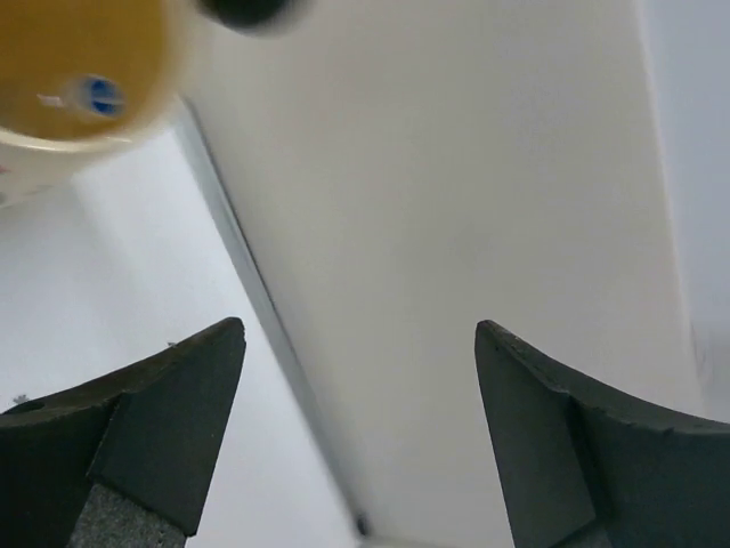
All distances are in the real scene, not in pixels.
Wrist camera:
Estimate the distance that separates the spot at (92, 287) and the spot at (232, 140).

about 292 millimeters

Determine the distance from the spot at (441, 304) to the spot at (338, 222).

about 183 millimeters

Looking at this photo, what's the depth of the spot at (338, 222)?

about 630 millimeters

